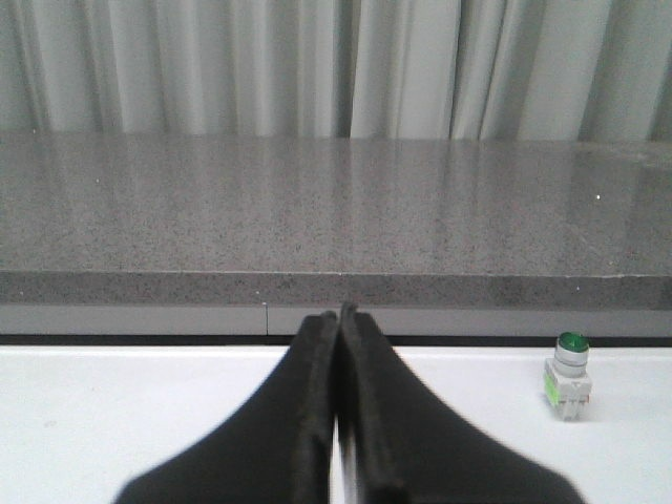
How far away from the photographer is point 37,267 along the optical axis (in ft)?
1.774

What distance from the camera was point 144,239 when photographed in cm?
60.9

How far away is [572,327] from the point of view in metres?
0.583

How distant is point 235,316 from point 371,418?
51.4 centimetres

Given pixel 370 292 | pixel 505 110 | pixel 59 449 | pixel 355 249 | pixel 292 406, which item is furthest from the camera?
pixel 505 110

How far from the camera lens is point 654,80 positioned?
1.115m

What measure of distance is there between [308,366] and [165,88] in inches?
44.87

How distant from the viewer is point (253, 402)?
0.261 ft

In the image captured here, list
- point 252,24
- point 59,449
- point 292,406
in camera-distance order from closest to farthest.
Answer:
1. point 292,406
2. point 59,449
3. point 252,24

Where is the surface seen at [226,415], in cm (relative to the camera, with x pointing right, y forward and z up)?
(-10.3, 48.3, -17.4)

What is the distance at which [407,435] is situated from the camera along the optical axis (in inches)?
2.69

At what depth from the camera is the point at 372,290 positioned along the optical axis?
1.788 ft

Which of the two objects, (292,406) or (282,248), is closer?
(292,406)

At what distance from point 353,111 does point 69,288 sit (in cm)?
72.5

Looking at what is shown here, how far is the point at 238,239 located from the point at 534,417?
36.6 cm

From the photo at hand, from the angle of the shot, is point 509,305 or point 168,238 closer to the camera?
point 509,305

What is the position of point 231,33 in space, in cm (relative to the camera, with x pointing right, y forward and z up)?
(-21.8, 107.2, 40.5)

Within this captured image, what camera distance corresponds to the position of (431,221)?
2.227 feet

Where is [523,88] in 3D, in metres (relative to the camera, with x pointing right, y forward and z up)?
(0.413, 1.148, 0.310)

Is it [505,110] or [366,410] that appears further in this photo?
[505,110]

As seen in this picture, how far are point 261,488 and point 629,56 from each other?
1.310 meters

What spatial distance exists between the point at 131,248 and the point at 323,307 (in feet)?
0.754

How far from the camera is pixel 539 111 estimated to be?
3.810ft
